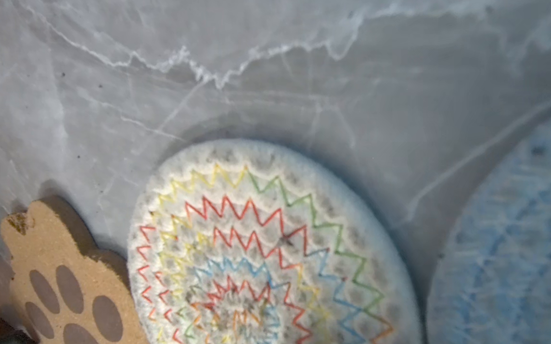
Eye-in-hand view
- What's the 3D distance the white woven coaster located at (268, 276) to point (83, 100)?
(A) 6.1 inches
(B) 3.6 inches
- B
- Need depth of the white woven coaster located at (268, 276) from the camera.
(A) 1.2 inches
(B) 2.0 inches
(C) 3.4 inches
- C
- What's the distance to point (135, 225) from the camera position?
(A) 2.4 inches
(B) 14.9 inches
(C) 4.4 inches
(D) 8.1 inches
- C
